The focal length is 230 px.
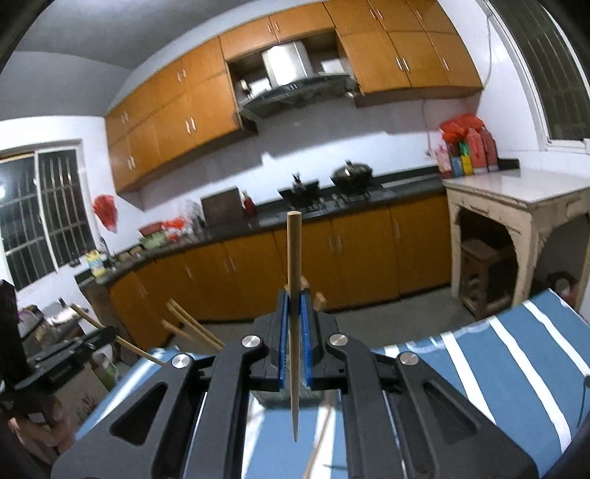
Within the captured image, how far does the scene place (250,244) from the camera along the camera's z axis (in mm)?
1520

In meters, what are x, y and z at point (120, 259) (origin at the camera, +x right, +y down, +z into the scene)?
(-1.731, 0.206, 1.775)

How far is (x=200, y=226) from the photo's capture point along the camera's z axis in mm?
2103

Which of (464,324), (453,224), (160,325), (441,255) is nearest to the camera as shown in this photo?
(464,324)

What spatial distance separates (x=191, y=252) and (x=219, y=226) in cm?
40.3

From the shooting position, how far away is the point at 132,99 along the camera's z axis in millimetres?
1540

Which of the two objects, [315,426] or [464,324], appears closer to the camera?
[315,426]

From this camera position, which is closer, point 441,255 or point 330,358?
point 330,358

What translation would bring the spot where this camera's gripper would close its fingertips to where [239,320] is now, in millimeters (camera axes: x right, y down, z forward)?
(-473, 654, 1683)

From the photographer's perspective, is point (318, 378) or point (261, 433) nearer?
point (318, 378)

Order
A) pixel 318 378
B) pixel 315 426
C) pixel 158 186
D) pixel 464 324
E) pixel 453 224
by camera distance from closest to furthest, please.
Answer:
1. pixel 318 378
2. pixel 315 426
3. pixel 464 324
4. pixel 453 224
5. pixel 158 186

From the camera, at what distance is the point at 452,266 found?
132.8 centimetres

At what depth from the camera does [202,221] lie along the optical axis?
211.9cm

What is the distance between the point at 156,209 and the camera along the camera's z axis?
2.25m

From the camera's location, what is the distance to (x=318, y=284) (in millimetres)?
1533

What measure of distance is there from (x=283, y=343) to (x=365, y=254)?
1.41 m

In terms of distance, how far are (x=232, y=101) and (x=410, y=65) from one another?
1.38 meters

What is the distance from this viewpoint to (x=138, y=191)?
87.69 inches

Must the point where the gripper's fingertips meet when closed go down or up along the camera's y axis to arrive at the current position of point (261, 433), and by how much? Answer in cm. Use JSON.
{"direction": "down", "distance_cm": 30.1}

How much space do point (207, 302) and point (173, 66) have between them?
2.16 meters

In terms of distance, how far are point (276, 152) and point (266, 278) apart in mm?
1066

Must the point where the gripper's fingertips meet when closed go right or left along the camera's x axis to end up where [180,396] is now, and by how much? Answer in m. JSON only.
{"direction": "left", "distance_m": 0.035}

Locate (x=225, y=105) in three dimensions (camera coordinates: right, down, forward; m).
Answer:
(-0.522, -1.018, 1.456)

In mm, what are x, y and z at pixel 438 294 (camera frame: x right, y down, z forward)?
(1041, 399, 1381)

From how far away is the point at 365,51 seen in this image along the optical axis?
3.824 feet

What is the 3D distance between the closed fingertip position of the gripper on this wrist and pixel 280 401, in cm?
34.0

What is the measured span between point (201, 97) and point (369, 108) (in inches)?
54.61
